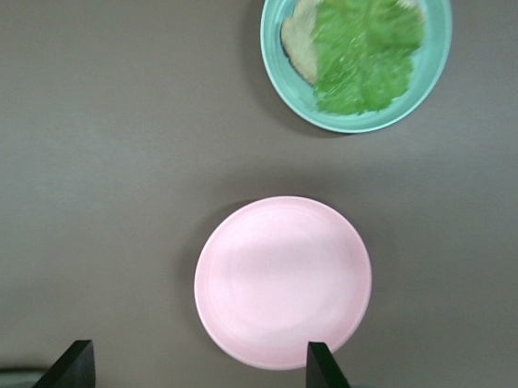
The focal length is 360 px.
how far do the fingers have to go forward to get to the blue plate located at (429, 58)
Report lengths in centimeters. Round it.
24 centimetres.
Please find the distance between the pink plate located at (282, 274) and the gripper's fingertips. Report lengths in centimeters. Round it.
27 centimetres.
the move, not forward, that aims the claw at the blue plate located at (429, 58)? Report lengths in centimeters. Round it.
23 centimetres right and 22 centimetres up.
